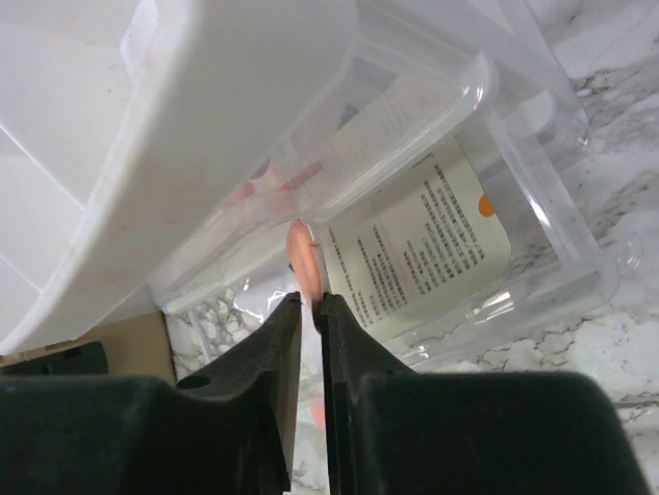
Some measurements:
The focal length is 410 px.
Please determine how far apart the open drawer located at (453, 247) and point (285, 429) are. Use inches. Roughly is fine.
I'd say 4 inches.
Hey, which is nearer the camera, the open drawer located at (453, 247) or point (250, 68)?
Looks like point (250, 68).
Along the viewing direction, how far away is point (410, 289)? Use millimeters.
183 millimeters or so.
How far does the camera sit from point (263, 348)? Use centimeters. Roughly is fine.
9 centimeters.
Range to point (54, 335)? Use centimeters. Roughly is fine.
18 centimeters.
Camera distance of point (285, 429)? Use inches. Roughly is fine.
Depth: 4 inches.
